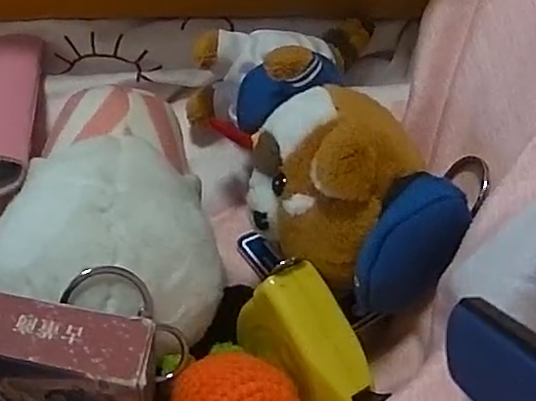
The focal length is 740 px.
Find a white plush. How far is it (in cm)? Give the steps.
Location: (109, 223)
Edges: (15, 197), (219, 253)
Apparent size = √((219 - 15)² + (253 - 197)²) = 212 px
Physical size ≈ 7.3 cm
Distance = focal length × physical size / apparent size = 740 × 7.3 / 212 = 25.5 cm
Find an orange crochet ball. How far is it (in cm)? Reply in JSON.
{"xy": [236, 394], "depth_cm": 21.0}
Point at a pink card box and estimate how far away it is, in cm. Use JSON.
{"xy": [60, 350], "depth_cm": 19.7}
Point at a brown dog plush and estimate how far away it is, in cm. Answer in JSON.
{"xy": [334, 174], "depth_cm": 23.5}
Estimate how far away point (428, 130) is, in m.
0.27
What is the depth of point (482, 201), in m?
0.24
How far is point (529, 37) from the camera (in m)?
0.24
